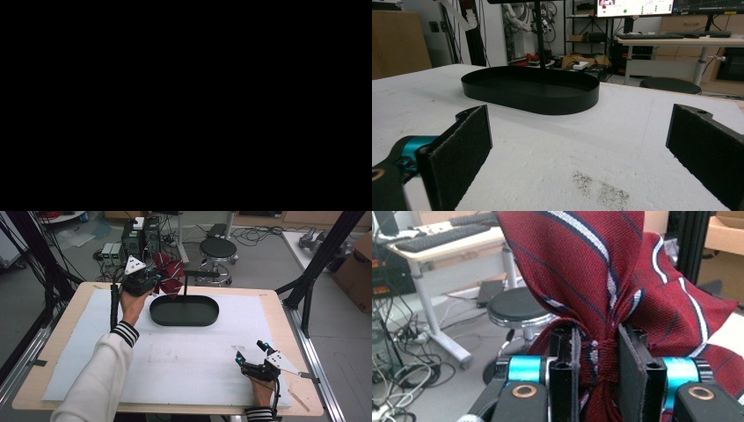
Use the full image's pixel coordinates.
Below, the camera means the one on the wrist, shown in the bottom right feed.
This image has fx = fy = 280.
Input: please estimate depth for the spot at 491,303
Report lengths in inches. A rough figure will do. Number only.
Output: 48
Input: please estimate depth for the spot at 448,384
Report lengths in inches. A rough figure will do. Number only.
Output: 56
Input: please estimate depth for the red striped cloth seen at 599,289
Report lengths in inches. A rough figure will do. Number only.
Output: 4
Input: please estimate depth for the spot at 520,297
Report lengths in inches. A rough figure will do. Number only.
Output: 50
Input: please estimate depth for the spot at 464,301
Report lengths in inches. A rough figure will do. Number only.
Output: 91
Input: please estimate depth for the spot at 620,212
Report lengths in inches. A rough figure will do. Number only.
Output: 4
